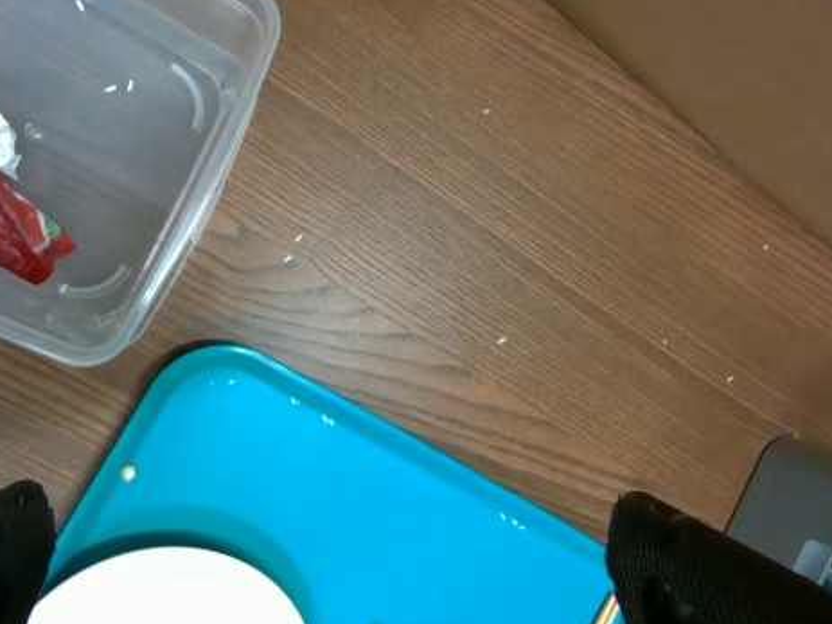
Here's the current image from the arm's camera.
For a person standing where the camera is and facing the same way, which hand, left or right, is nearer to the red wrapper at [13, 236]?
left

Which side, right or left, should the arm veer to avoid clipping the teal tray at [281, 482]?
right

